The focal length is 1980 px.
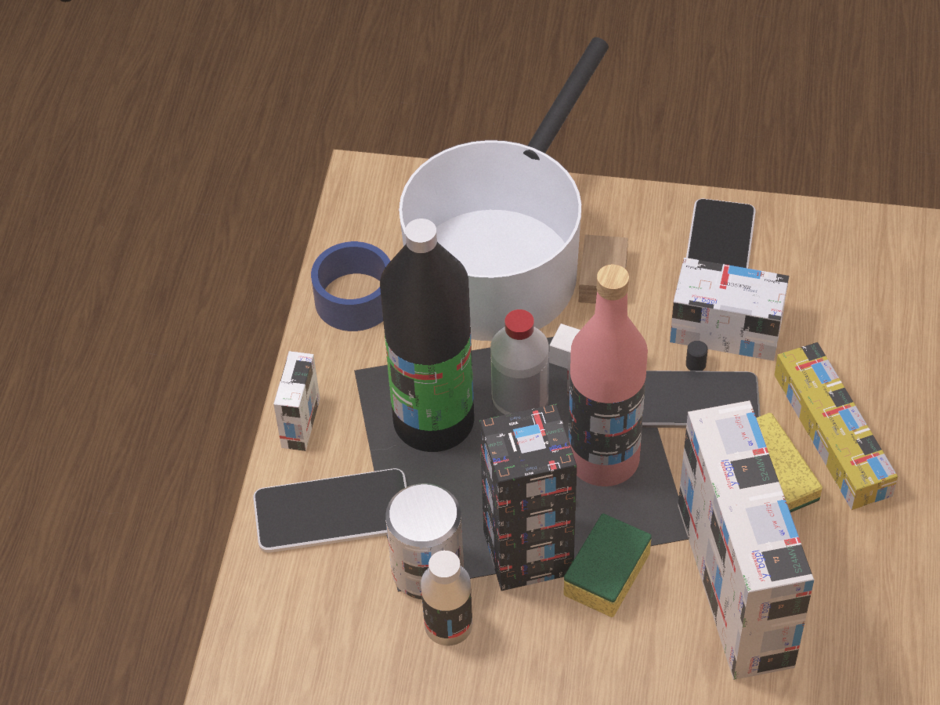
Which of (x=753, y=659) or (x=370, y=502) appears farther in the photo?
(x=370, y=502)

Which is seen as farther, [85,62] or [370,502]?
[85,62]

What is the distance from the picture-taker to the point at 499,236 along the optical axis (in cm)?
229.0

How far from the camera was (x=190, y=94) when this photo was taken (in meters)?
3.513

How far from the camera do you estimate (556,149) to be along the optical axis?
341.1 centimetres

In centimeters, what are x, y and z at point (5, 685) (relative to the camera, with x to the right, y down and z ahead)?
(-65.9, 47.3, 281.1)

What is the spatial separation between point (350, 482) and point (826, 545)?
1.636 ft

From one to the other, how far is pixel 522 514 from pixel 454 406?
0.198m

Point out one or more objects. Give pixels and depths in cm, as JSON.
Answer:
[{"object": "pot", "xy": [507, 215], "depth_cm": 231.0}]

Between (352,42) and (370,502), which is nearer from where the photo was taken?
(370,502)

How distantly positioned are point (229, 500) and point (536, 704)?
115.0cm

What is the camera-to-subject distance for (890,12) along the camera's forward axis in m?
3.595

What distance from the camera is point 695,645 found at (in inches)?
77.41

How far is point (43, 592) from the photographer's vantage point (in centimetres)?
290.2

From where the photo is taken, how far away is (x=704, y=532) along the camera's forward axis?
1951 mm

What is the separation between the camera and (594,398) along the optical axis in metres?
1.961

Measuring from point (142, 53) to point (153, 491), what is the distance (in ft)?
3.125

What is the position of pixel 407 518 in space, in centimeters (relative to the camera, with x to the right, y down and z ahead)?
(-6.1, 16.2, 193.3)
